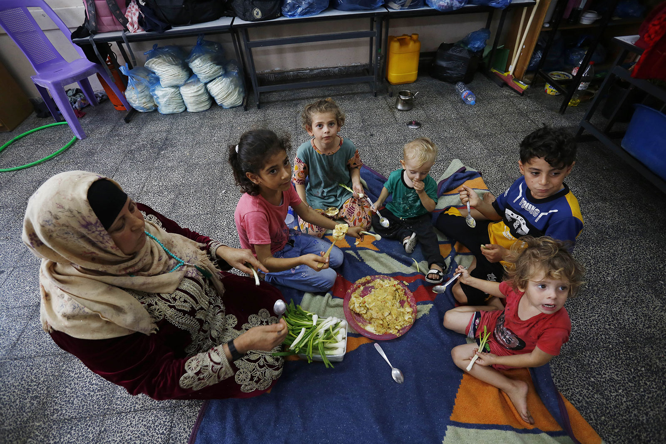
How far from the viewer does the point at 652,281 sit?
2182 millimetres

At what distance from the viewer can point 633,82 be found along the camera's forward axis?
2.77 m

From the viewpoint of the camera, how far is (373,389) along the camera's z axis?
5.71 ft

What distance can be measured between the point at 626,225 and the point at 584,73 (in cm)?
233

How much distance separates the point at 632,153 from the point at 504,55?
236 centimetres

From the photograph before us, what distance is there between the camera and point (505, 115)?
3883 millimetres

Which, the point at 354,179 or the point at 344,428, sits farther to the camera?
the point at 354,179

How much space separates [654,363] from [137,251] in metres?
2.71

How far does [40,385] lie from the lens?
1887mm

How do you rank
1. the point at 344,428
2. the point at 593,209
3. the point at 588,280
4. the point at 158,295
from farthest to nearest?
the point at 593,209, the point at 588,280, the point at 344,428, the point at 158,295

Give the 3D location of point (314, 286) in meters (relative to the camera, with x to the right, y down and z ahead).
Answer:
(-0.13, 0.43, 2.16)

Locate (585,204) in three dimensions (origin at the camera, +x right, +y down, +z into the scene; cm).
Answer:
(217, -15, 277)

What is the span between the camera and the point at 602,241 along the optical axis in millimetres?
2447

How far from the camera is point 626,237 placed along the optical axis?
2471 millimetres

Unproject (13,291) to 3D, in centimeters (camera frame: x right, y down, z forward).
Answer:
(-237, 52, 238)

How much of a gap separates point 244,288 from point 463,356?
1277 millimetres

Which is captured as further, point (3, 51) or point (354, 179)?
point (3, 51)

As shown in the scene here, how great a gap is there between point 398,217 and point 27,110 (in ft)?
17.5

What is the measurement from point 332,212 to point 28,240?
1.79 metres

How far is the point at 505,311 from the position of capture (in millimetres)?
1666

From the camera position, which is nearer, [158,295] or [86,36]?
[158,295]

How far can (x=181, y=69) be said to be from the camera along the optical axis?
4055mm

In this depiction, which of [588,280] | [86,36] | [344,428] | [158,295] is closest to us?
[158,295]
